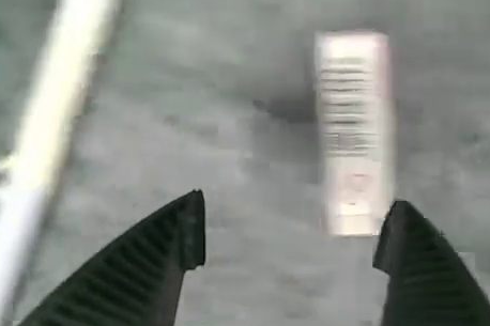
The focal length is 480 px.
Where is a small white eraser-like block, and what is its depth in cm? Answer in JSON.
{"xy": [352, 126], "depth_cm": 13.2}
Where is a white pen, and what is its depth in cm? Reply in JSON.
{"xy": [43, 153], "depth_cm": 14.3}
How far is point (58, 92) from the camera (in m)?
0.14
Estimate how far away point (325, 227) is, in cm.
15.8
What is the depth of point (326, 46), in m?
0.13
